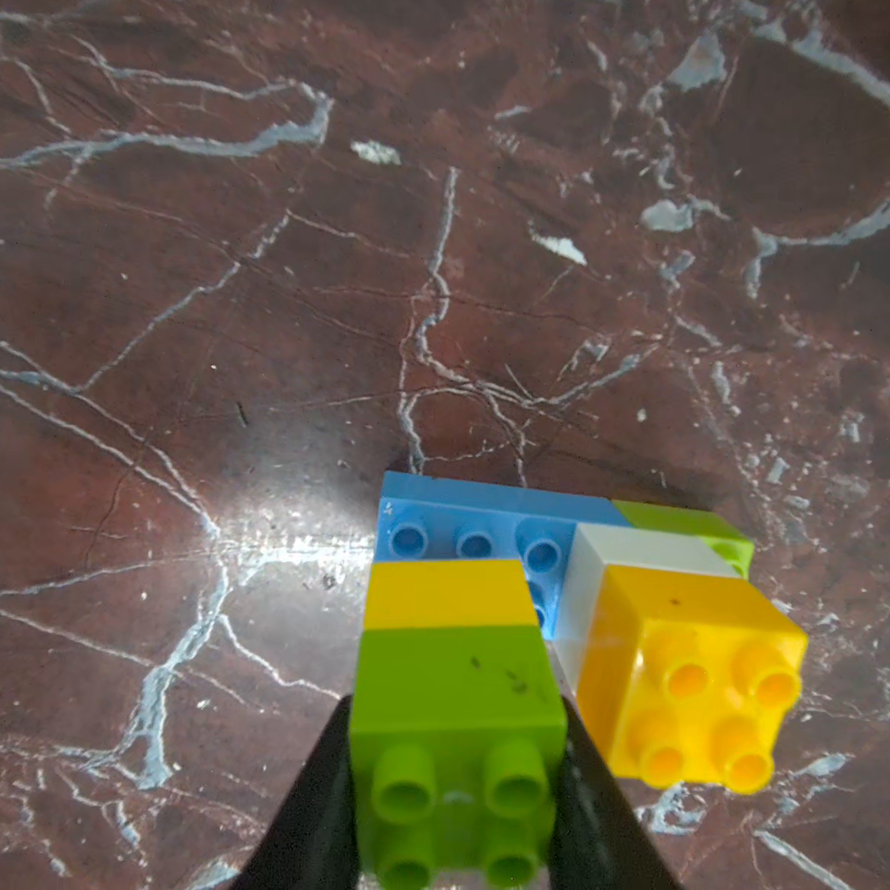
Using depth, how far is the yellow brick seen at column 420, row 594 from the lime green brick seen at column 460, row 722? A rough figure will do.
It's about 3 cm.

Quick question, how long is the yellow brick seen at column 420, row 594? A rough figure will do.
It's 3 cm long.

